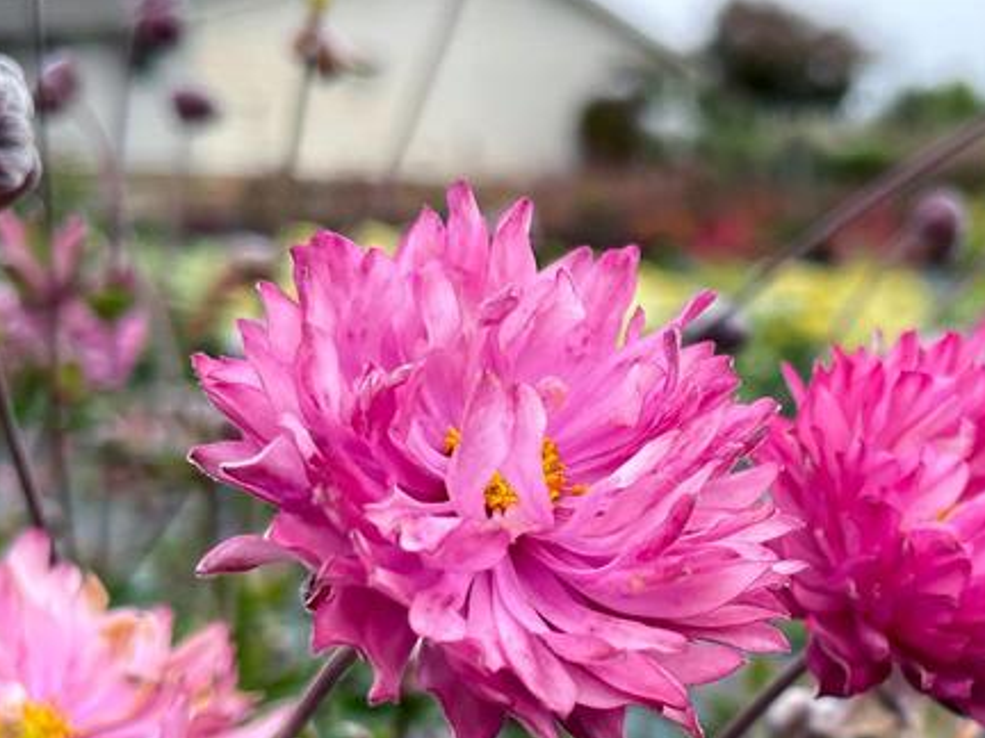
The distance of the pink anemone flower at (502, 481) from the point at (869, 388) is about 4.3 centimeters.
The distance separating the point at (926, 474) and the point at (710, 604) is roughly 3.2 centimeters.
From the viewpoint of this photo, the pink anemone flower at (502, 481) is 27.8 centimeters away.
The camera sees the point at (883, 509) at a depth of 27.0 centimeters.
